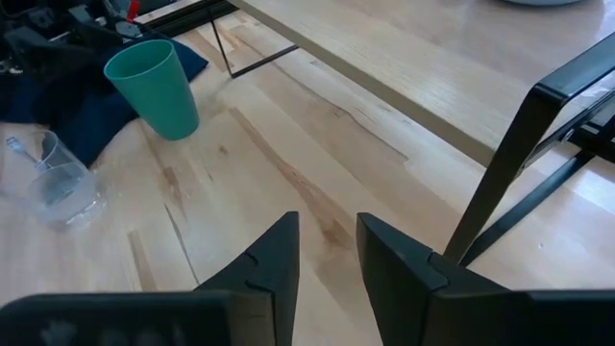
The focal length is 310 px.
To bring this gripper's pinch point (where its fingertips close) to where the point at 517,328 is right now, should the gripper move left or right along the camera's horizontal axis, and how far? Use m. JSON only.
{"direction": "right", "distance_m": 0.017}

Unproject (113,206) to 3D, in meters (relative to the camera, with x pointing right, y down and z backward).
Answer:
(-0.213, 0.039, -0.345)

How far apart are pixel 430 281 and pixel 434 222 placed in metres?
0.230

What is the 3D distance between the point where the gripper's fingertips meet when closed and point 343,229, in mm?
180

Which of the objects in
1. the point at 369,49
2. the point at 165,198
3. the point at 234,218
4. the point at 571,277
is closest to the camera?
the point at 369,49

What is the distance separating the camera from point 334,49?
20.2 cm

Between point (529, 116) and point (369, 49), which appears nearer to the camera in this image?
point (529, 116)

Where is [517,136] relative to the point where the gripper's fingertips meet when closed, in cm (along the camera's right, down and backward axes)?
(6.7, -3.1, -0.4)

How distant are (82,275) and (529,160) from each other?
36.1 centimetres

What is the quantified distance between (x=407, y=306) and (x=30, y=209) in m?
0.445

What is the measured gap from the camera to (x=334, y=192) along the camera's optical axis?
0.311 meters

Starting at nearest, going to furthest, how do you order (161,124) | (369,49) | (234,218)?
(369,49)
(234,218)
(161,124)

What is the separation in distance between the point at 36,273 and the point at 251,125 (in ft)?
0.876

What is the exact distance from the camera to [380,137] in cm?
34.9

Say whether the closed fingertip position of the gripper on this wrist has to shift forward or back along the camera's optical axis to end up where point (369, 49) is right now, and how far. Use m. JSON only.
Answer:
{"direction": "forward", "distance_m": 0.086}

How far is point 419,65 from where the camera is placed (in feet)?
0.576

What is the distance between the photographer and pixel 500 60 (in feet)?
0.550

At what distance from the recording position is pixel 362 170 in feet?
1.061

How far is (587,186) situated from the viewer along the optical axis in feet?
0.902

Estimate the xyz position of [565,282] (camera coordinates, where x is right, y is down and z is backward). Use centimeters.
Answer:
(19.4, 8.3, -23.1)

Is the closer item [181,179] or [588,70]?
[588,70]

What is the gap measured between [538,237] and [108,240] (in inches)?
15.62

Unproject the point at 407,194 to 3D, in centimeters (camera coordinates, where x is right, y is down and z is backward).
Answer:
(9.7, 2.2, -29.6)

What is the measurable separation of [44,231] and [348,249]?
1.073 feet

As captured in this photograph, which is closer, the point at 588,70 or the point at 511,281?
the point at 588,70

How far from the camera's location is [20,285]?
29.6cm

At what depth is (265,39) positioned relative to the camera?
53.8 cm
